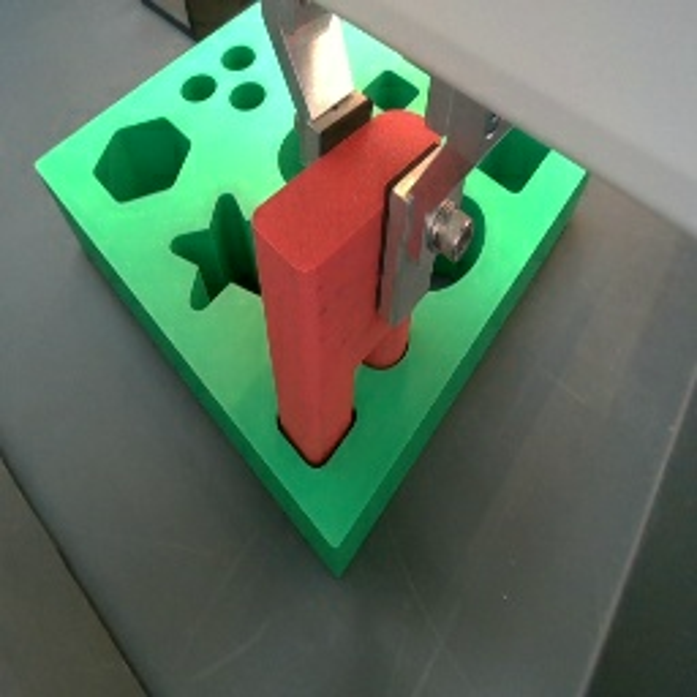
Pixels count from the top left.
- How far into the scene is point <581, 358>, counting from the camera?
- ~242 mm.
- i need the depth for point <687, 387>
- ~235 mm.
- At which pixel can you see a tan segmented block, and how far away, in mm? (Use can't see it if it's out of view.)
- can't see it
